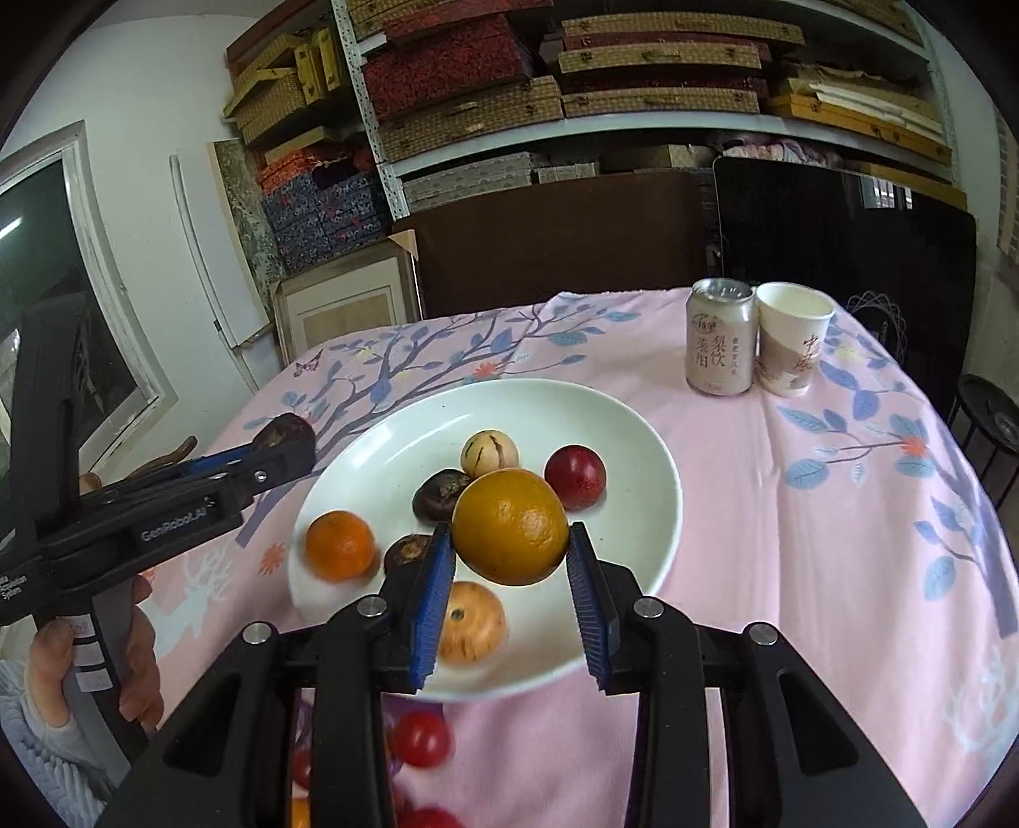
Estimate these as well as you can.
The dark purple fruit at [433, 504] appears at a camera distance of 25 cm.
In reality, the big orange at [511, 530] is 3 cm wide.
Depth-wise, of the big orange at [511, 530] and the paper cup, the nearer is the big orange.
